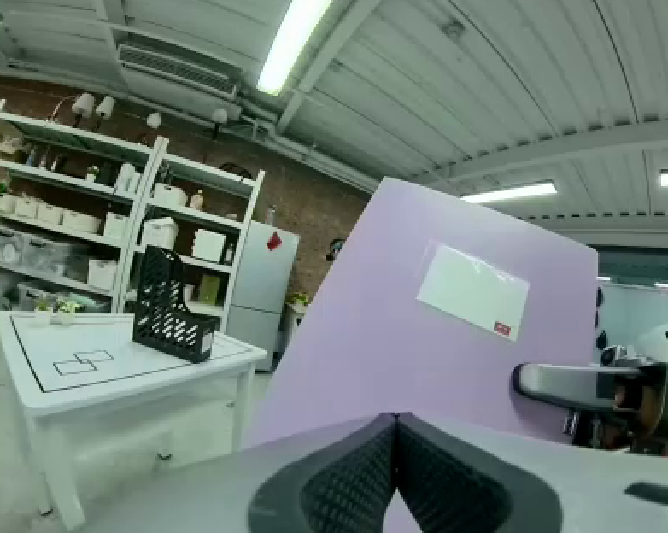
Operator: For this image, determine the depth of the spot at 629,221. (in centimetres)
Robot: ~214.5 centimetres.
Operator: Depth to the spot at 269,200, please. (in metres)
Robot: ~3.337 metres.
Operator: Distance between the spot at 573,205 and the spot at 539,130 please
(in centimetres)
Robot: ~170.3 centimetres.
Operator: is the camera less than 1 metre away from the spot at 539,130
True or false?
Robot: False.
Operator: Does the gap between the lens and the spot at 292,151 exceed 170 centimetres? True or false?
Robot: True.
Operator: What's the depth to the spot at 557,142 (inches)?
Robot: ~68.6 inches.
